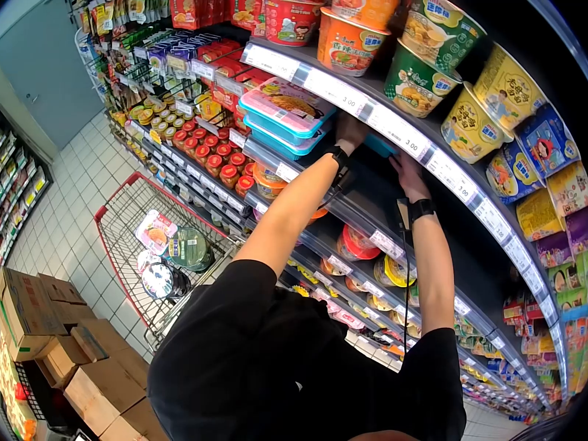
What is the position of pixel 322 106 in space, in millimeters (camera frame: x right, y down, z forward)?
(68, -260, 472)

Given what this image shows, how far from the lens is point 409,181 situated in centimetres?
46.5

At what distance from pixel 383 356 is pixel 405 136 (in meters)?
1.809

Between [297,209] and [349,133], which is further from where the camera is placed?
[349,133]

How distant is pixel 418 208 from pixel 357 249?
30.7 centimetres

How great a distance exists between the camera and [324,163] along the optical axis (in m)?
0.427

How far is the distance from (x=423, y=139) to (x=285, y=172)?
0.348 m

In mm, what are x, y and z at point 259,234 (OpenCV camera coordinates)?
(-52, 21, 340)

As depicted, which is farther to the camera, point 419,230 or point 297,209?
point 419,230

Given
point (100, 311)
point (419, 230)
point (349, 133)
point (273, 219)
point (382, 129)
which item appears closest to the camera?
point (382, 129)

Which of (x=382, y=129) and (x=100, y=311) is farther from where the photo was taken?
(x=100, y=311)

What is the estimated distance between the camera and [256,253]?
31.4 cm

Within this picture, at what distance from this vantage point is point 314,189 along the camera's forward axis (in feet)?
1.322

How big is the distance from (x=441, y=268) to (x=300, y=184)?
0.312 metres

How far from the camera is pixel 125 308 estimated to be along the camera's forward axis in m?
1.255

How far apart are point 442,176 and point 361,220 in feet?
0.861

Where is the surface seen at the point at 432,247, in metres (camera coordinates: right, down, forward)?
(0.273, 0.053, 0.386)

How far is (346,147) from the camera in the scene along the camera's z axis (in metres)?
0.464

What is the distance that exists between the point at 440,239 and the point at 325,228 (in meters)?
0.468

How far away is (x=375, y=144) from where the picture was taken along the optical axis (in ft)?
1.899

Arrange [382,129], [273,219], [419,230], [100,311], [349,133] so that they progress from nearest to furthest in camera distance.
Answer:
[382,129]
[273,219]
[419,230]
[349,133]
[100,311]

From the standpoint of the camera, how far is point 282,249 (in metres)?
0.334

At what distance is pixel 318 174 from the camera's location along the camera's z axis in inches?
16.12
